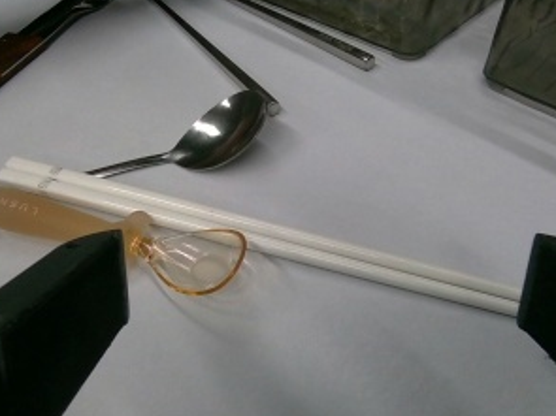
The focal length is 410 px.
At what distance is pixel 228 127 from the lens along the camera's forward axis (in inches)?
7.00

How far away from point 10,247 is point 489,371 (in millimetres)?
188

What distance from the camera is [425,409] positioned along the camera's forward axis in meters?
0.115

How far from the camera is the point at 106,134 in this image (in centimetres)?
21.5

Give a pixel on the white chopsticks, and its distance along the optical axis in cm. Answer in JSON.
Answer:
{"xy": [278, 241], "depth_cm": 15.3}

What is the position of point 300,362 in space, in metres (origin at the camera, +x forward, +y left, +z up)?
(0.129, -0.007, -0.049)

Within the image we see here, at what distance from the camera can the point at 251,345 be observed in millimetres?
134

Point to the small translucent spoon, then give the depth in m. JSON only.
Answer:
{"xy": [44, 215], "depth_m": 0.163}

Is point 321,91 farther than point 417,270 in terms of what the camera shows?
Yes

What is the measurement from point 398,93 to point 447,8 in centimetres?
5.3

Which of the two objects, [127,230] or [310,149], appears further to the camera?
[310,149]

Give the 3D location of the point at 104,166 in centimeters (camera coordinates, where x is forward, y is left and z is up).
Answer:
(19.9, 8.4, 2.0)

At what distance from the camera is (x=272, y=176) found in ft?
0.590

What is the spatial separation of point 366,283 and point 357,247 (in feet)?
0.046

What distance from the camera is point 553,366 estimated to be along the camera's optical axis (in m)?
0.117

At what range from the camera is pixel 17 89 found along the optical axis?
25.6cm

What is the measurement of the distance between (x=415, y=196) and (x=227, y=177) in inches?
3.17

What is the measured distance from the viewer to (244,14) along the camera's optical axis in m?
0.275

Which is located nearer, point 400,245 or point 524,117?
point 400,245
